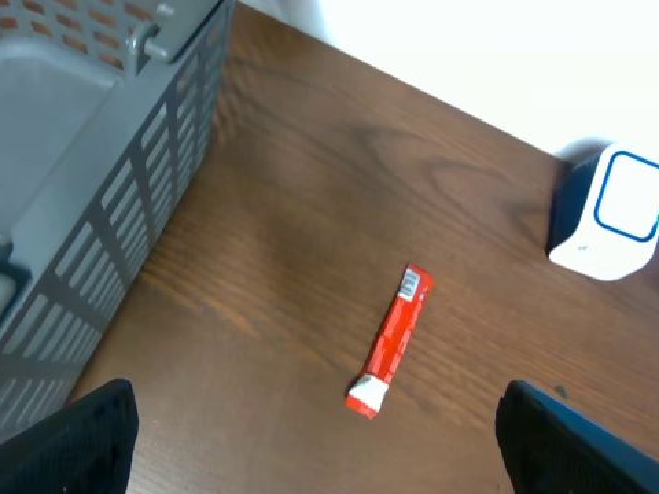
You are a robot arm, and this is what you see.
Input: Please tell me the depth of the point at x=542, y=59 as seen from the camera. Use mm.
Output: 462 millimetres
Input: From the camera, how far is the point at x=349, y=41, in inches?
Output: 21.0 inches
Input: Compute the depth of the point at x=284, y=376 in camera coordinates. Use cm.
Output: 40.3 centimetres
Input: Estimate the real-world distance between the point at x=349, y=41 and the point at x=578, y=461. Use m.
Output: 0.541 metres
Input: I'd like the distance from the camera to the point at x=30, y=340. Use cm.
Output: 19.0 centimetres
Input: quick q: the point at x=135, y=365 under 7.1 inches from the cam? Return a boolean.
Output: false
